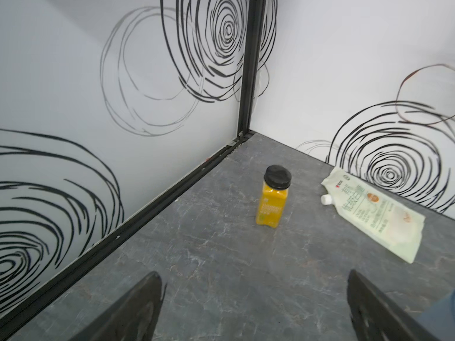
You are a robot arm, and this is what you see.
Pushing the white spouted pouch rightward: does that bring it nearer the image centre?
no
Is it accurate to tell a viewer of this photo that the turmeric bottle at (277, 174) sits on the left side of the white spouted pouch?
yes
